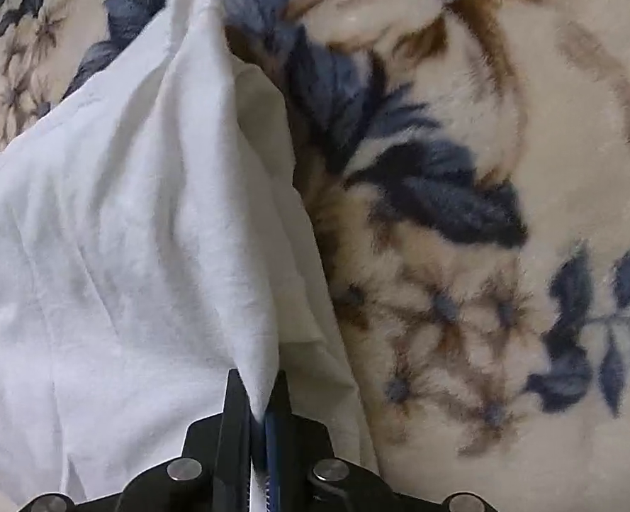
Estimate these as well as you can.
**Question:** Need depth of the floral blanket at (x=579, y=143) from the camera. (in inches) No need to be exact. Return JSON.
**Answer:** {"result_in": 5}

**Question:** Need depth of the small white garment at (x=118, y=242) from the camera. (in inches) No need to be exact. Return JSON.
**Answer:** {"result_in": 5}

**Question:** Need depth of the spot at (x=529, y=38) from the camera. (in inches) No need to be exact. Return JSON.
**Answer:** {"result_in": 5}

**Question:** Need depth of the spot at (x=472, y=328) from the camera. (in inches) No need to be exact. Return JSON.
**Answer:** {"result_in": 6}

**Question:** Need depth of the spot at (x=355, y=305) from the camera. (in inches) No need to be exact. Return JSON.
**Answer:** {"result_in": 6}

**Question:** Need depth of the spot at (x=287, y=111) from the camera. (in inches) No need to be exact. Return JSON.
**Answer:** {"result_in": 6}

